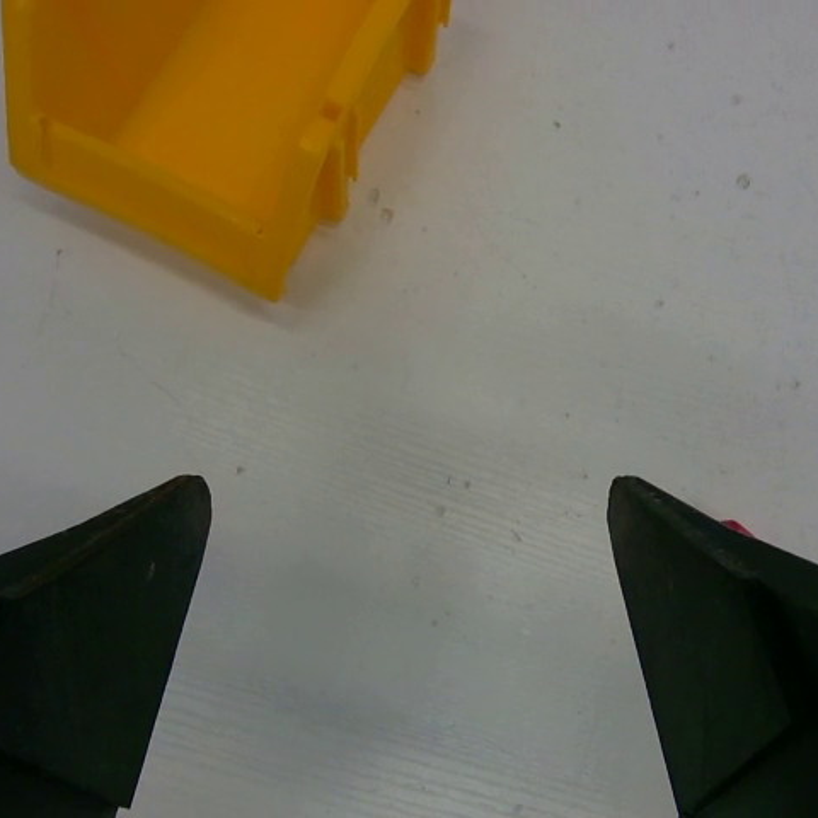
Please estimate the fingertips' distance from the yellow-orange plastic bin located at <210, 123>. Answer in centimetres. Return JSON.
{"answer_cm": 24.3}

